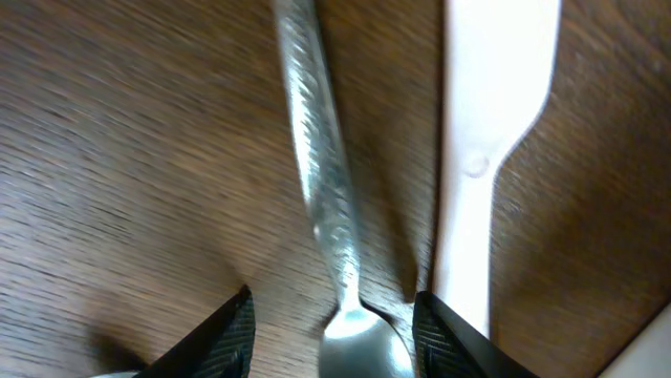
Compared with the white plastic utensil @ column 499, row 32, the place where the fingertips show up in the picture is lower.
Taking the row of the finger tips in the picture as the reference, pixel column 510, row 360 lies below it.
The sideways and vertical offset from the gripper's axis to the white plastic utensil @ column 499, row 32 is 34 millimetres to the right and 71 millimetres up.
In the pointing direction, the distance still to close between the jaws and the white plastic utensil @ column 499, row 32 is 6 millimetres.
